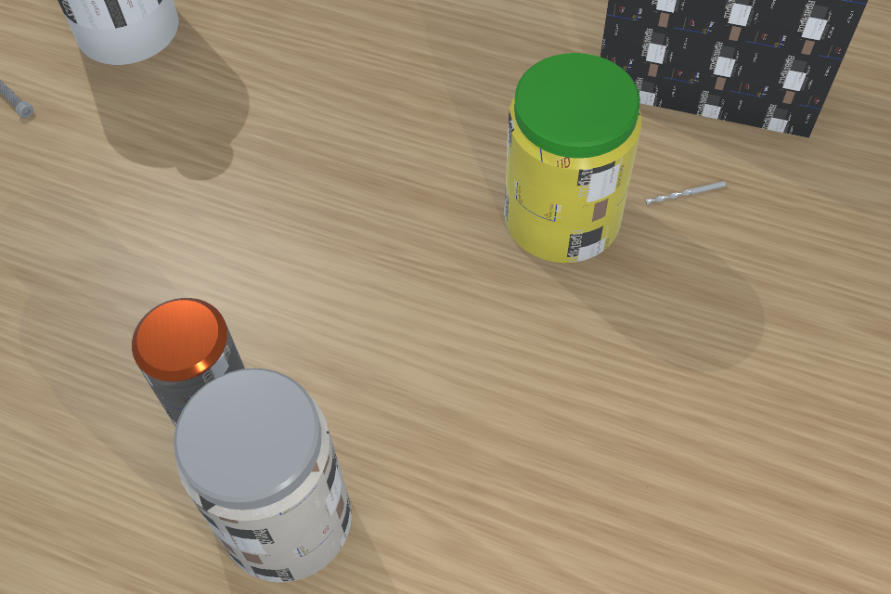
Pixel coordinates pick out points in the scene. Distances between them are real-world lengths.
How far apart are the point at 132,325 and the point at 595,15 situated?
46.2 cm

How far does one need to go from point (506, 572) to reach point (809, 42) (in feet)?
1.386

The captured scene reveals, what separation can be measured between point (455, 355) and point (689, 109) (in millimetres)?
285

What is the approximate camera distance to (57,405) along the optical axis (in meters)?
0.689

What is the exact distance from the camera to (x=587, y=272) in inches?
28.89

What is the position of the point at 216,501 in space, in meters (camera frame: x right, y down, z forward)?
(-0.115, 0.103, 0.511)

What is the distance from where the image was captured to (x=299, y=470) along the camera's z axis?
1.681 feet

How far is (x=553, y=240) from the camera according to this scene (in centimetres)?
71.0

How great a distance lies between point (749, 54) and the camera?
2.429ft

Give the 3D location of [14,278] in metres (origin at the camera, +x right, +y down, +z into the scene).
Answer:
(-0.316, -0.013, 0.743)

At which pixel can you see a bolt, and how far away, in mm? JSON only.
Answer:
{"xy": [16, 101], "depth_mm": 820}

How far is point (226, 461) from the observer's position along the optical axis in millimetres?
515

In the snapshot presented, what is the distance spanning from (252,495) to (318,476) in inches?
1.54

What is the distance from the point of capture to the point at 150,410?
2.247 ft

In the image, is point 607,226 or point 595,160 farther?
point 607,226

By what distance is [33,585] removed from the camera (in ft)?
2.051

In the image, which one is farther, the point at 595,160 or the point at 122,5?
the point at 122,5

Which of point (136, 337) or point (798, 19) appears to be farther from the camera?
point (798, 19)
